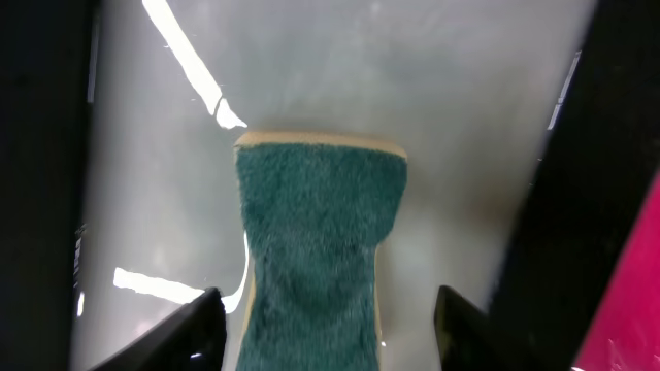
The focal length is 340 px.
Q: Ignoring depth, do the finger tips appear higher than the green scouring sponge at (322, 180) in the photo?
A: no
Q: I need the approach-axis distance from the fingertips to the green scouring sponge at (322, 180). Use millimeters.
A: roughly 23 millimeters
